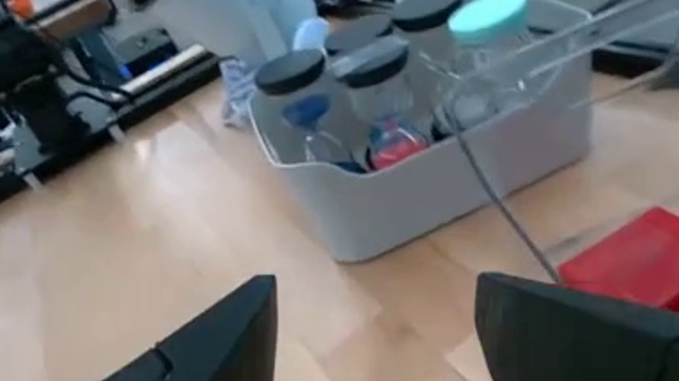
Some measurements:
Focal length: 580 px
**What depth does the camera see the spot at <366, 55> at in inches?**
~12.8 in

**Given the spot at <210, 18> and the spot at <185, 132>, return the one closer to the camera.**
the spot at <210, 18>

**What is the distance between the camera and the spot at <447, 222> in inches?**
~13.8 in

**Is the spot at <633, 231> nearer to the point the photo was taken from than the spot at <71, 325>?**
yes

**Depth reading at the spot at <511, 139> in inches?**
~12.9 in

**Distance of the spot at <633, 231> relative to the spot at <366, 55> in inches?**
~6.4 in

